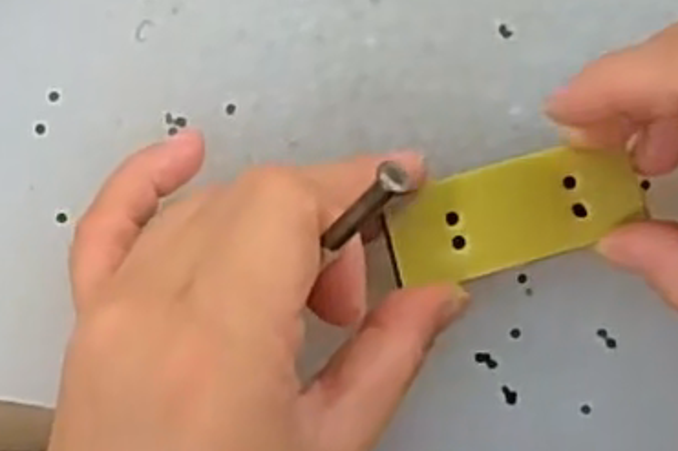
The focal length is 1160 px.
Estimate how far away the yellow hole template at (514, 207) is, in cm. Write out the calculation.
Opposite edges: (388, 252), (647, 184)
Real span ≈ 6.6 cm
Span in pixels = √((647 − 388)² + (252 − 184)²) = 268 px
Distance = focal length × real span / span in pixels = 1160 × 6.6 / 268 = 28.6 cm
